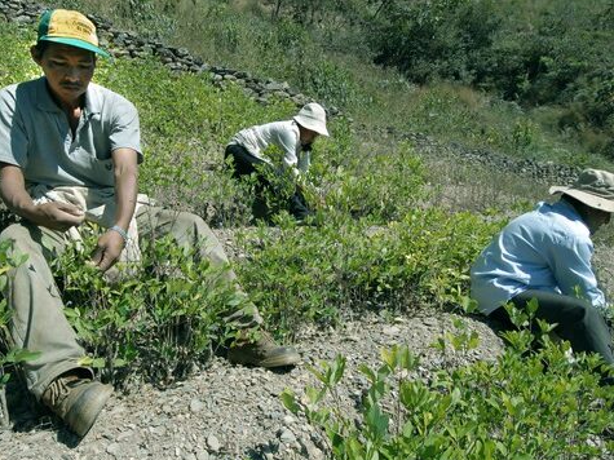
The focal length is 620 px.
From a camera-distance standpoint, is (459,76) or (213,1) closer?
(213,1)

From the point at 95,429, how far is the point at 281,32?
15.9 metres

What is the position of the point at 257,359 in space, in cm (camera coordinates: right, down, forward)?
(-22, 59, 282)

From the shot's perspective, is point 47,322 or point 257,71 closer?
point 47,322

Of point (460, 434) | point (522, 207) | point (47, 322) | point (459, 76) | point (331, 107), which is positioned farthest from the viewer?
point (459, 76)

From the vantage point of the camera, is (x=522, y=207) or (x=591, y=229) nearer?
(x=591, y=229)

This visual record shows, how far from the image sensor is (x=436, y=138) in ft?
44.5

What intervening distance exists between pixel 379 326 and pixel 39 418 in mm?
1911

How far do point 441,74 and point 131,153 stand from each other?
21.2 meters

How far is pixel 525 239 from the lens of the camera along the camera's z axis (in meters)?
3.62

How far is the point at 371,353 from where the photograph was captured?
325 cm

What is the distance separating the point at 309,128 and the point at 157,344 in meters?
3.07

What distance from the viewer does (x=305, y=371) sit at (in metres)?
2.92

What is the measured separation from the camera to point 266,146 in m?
5.55

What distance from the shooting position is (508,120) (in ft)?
63.1

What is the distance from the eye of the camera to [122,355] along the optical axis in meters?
2.53

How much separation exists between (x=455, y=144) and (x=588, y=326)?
35.0ft

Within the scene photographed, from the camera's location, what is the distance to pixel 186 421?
7.91ft

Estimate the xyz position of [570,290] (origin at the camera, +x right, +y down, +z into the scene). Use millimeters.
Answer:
(1482, 338, 3537)

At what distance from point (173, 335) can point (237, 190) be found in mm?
2457

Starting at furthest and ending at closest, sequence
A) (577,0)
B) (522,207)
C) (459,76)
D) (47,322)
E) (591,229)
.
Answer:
(577,0)
(459,76)
(522,207)
(591,229)
(47,322)

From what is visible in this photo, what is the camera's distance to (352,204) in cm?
508

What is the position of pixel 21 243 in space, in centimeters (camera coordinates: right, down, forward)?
(-118, 6, 252)
